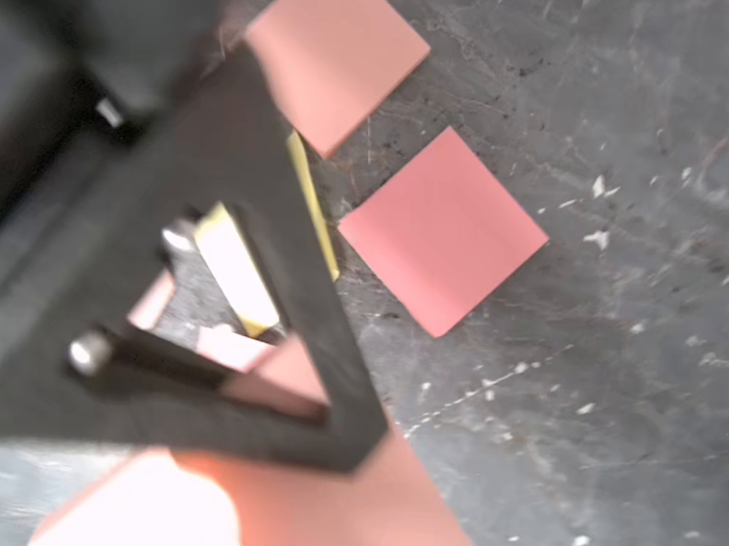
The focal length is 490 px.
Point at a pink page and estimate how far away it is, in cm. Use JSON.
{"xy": [440, 231], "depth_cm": 25.1}
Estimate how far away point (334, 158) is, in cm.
26.2
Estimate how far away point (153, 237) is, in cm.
6.8
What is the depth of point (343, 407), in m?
0.103
